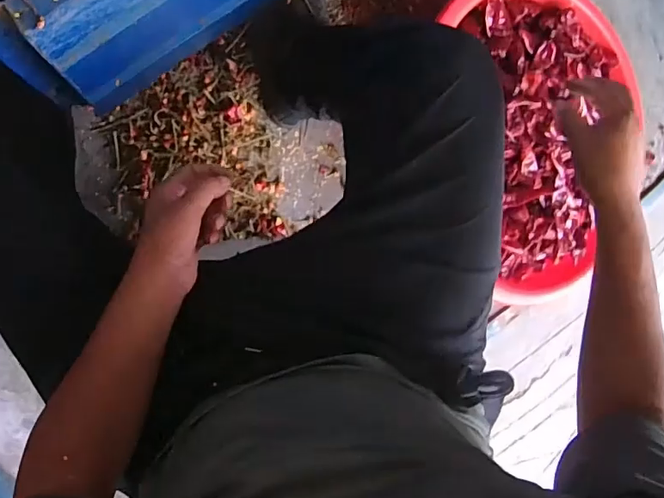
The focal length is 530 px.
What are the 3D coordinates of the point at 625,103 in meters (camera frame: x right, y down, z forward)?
(0.303, -0.131, 0.458)

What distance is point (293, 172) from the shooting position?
988 mm

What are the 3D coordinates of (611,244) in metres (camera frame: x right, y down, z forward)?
(0.257, 0.004, 0.434)

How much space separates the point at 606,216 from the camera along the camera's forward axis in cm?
43.9

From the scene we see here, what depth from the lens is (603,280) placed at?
44.6 centimetres

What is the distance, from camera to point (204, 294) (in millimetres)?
526

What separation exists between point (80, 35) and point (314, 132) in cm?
63.4

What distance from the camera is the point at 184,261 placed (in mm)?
459

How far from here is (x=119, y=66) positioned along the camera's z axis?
498 millimetres

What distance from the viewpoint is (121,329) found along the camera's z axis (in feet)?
1.387

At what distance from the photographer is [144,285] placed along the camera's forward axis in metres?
0.433

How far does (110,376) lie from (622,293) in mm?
454

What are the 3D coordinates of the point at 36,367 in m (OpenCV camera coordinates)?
(-0.272, 0.121, 0.436)

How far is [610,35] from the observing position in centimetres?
100.2
